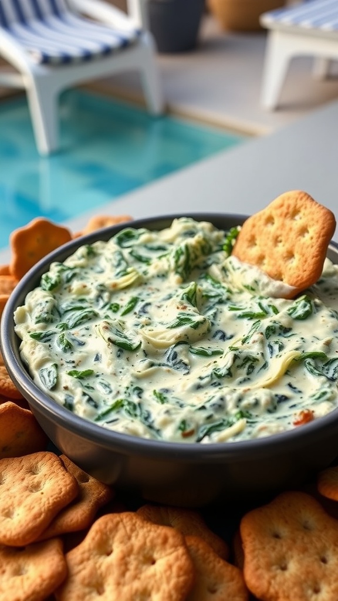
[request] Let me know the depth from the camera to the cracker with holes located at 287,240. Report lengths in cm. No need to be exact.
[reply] 61 centimetres
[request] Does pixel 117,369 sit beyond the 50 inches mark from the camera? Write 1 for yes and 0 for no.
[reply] 0
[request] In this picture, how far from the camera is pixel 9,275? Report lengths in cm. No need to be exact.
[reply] 67 centimetres
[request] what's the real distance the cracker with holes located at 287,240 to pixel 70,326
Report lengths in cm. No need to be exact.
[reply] 13 centimetres
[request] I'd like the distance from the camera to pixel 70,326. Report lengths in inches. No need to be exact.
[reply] 23 inches
